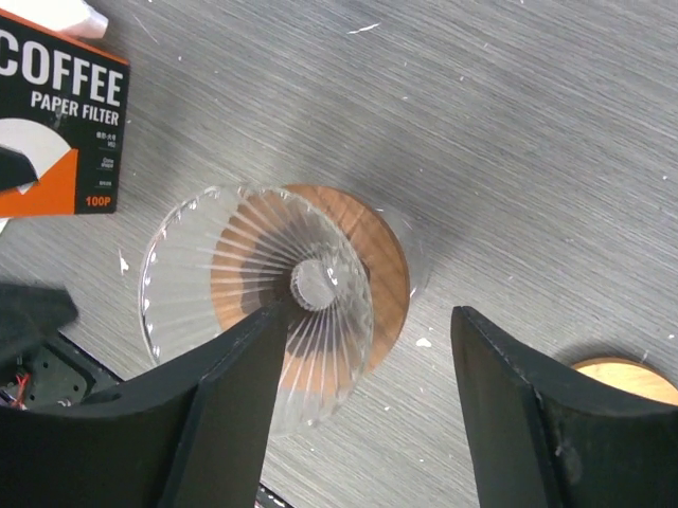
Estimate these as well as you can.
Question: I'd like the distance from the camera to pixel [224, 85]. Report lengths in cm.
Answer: approx. 38.3 centimetres

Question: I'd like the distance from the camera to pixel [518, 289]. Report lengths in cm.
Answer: approx. 32.3 centimetres

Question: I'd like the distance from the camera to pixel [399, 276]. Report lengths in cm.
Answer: approx. 20.2 centimetres

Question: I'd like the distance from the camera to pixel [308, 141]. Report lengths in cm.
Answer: approx. 36.4 centimetres

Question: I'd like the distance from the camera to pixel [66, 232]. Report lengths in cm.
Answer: approx. 45.0 centimetres

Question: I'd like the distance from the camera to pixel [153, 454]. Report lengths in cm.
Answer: approx. 6.2 centimetres

